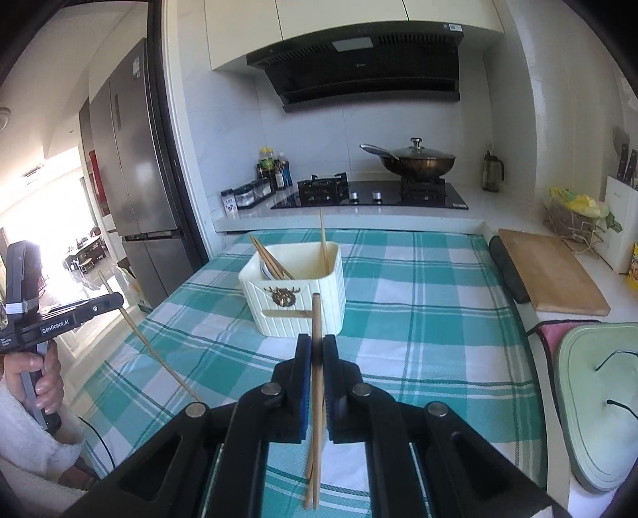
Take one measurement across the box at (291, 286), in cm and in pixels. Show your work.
True size ≈ 17.9 cm
Endpoints: (288, 244), (295, 337)
Size in the image = √((295 − 288)² + (337 − 244)²) = 93 px
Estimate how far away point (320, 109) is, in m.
1.09
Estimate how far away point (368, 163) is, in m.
1.18
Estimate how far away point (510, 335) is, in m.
0.32
